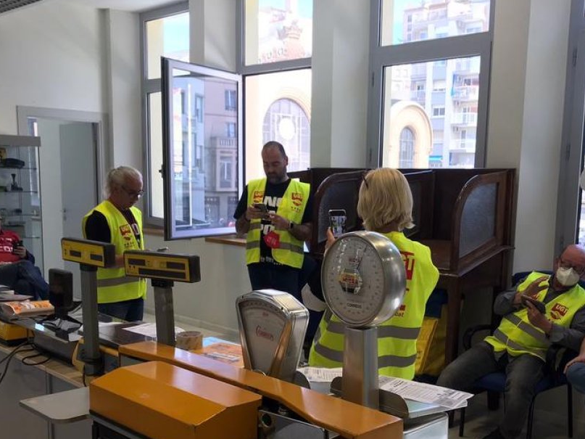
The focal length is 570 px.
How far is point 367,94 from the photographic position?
4.42 meters

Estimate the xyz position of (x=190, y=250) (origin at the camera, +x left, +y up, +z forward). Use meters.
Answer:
(0.93, -0.29, 5.41)

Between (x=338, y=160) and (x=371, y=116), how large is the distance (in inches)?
18.0

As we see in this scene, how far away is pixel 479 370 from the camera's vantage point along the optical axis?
9.93ft

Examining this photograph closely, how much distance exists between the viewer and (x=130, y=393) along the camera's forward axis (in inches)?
55.0

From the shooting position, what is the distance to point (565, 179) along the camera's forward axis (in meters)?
3.50

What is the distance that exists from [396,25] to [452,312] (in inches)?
90.2

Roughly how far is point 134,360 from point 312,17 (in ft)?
10.9

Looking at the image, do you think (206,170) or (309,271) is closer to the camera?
(309,271)

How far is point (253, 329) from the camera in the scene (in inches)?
58.8

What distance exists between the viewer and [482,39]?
3.69 metres

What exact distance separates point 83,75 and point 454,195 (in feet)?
13.7

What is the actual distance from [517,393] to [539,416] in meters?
0.75

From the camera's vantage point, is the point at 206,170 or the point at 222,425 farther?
the point at 206,170

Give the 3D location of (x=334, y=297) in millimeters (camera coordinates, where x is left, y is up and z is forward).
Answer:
(-94, -172, 1271)

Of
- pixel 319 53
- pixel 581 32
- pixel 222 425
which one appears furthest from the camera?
pixel 319 53

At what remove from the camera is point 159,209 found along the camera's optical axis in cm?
628

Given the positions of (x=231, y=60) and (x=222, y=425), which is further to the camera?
(x=231, y=60)

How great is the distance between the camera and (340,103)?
4.27 metres

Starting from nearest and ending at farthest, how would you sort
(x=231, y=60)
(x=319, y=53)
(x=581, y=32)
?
(x=581, y=32) < (x=319, y=53) < (x=231, y=60)

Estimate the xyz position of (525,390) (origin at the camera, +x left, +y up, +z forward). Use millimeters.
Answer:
(-1177, -863, 2814)

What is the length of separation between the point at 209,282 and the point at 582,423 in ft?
10.6

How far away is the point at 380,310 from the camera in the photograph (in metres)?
1.18
